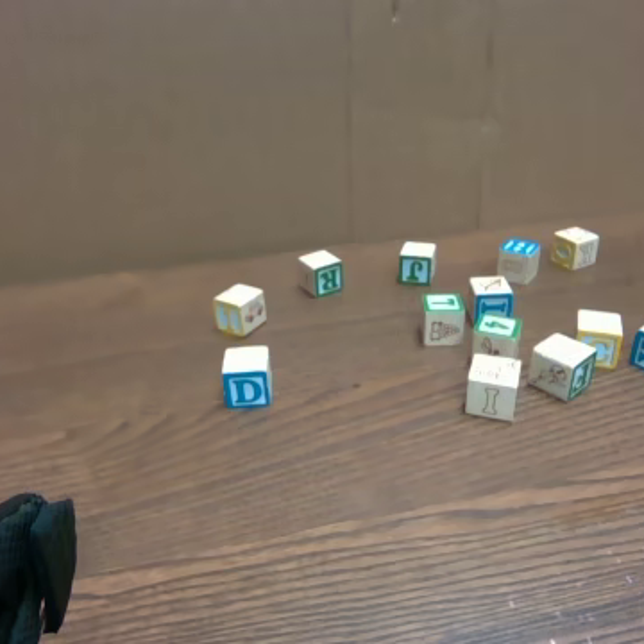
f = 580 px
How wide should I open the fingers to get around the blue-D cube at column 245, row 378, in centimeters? 3.2cm
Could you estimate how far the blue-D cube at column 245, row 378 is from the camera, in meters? 0.387m
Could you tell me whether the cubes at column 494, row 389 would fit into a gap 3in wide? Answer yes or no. Yes
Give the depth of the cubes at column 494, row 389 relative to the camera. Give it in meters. 0.363m
